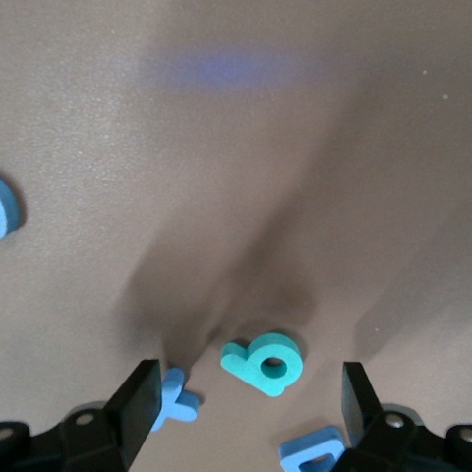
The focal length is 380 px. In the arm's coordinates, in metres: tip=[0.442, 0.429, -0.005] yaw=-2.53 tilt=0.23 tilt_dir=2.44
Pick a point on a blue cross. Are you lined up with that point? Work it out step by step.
Blue cross: pixel (174, 398)
Spot straight below the gripper: (254, 376)
Offset right in the picture ≈ -0.034 m
Offset up in the picture ≈ -0.007 m
Picture right, in the arm's axes = (cos(yaw), sin(yaw)) = (cos(-2.53), sin(-2.53)) = (-0.819, -0.574)
Picture up, in the arm's axes = (-sin(yaw), cos(yaw)) = (0.574, -0.819)
Move = offset right × picture right + offset up × picture up = -0.034 × (-0.819, -0.574) + (-0.007) × (0.574, -0.819) = (0.024, 0.025) m
Goal = tip + move = (0.442, 0.429) + (0.024, 0.025) = (0.466, 0.454) m
Distance to move = √(0.024² + 0.025²) = 0.035 m
Lined up (within 0.02 m)? 0.035 ≥ 0.02, so no
